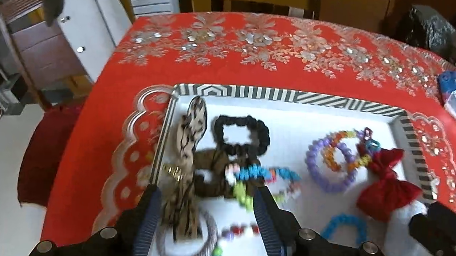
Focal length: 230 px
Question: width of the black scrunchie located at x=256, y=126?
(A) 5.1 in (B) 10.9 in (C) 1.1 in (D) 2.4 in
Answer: D

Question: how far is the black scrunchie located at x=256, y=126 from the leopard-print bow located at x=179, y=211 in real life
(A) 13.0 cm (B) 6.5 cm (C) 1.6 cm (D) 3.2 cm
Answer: A

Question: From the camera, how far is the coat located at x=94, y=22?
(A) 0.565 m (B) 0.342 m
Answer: A

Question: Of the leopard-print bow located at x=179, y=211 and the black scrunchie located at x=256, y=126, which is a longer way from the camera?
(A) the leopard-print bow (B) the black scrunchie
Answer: B

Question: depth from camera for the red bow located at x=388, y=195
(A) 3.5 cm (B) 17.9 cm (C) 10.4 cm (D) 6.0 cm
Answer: B

